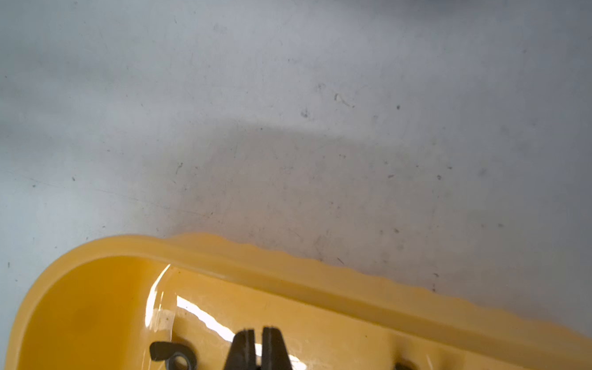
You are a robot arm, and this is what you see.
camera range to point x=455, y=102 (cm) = 13.9
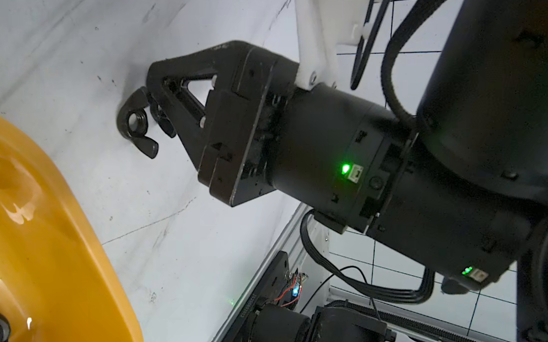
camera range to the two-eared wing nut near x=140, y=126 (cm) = 20.0
